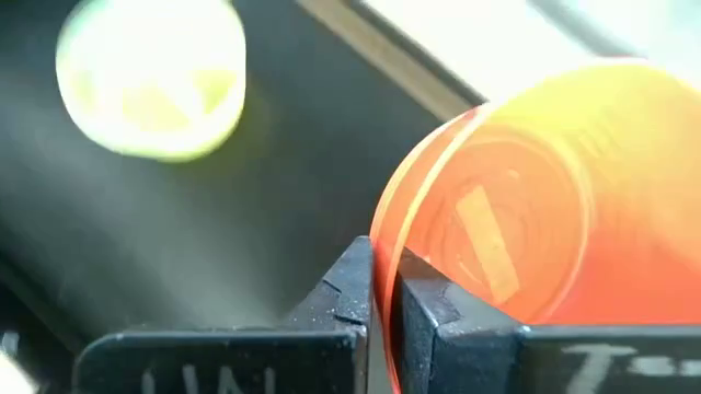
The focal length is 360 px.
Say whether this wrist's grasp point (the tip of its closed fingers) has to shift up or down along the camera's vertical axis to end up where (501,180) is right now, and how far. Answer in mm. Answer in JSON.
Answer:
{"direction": "up", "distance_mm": 24}

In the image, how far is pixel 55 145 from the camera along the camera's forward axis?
26.9 centimetres

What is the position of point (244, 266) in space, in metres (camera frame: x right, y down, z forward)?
(-0.076, 0.051, 0.257)

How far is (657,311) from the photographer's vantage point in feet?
0.43

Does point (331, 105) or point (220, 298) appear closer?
point (220, 298)

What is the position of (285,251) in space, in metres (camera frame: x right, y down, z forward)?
(-0.047, 0.041, 0.263)

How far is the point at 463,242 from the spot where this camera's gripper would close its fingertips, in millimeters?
43

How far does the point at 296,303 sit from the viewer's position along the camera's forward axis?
0.832 ft

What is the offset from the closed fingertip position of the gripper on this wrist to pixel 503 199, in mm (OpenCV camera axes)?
(48, -17, 28)

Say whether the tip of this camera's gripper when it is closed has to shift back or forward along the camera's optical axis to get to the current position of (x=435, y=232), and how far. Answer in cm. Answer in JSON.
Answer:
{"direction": "forward", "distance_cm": 2.4}

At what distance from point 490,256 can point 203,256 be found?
7.85 inches

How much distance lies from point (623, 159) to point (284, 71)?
0.25 metres

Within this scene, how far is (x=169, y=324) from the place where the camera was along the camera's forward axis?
0.24m

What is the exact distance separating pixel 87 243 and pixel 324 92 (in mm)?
210

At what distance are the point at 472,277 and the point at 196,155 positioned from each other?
220 millimetres

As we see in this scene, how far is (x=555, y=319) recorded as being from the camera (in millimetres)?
145

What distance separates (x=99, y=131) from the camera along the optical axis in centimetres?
24.1

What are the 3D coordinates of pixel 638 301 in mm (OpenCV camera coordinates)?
(109, 40, 134)

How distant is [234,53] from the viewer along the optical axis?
27.5 centimetres

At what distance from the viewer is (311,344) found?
35mm

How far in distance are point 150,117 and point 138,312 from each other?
0.461ft

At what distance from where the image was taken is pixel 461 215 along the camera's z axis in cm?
13.5

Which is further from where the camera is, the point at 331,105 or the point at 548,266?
the point at 331,105

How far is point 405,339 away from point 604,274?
0.362 feet
